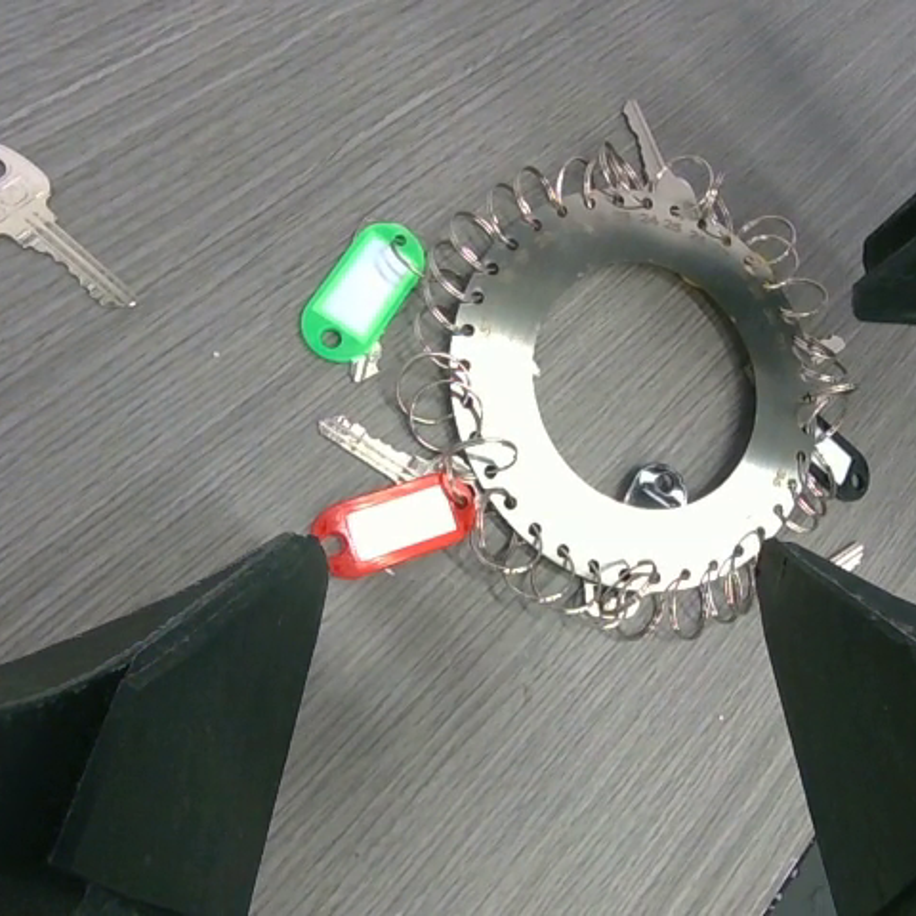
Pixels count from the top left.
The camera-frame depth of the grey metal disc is 239 mm.
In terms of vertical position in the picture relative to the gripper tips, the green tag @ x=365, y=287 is further up.
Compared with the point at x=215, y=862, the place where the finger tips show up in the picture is higher.
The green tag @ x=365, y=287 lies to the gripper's left.
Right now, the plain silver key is 164 mm from the gripper tips.
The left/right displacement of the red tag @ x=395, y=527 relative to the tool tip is 43 mm left.
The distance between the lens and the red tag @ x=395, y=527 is 216 mm.
